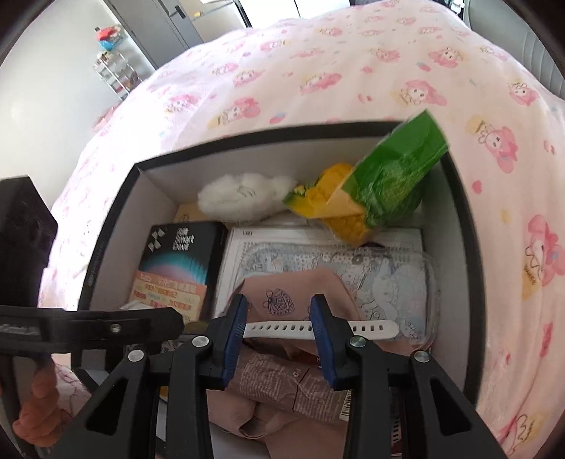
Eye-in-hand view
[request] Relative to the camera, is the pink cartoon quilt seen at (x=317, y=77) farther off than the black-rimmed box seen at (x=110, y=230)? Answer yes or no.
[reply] yes
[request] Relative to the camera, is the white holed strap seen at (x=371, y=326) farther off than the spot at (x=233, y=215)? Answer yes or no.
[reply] no
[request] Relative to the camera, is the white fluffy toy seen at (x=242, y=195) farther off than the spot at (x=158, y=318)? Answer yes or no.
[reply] yes
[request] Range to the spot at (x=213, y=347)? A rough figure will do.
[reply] The spot at (x=213, y=347) sits about 7 centimetres away.
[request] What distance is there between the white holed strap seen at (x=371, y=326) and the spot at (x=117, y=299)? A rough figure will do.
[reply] Looks like 24 centimetres.
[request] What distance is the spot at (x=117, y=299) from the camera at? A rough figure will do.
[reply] The camera is 18 centimetres from the spot at (x=117, y=299).
